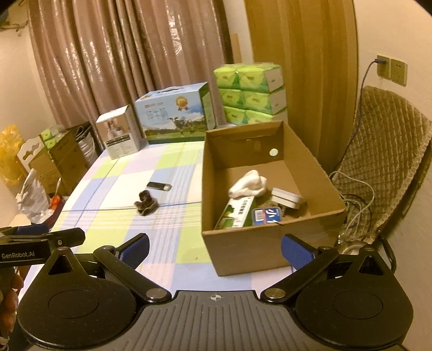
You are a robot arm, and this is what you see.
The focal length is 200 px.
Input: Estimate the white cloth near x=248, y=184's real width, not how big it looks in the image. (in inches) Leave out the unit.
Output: 2.1
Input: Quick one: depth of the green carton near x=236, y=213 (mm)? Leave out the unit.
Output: 387
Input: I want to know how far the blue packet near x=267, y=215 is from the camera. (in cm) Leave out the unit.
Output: 35.7
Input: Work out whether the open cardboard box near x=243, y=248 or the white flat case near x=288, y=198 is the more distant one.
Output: white flat case
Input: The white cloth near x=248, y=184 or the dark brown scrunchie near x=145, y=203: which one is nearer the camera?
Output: white cloth
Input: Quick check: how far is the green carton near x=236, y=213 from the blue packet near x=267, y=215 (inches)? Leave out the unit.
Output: 2.4
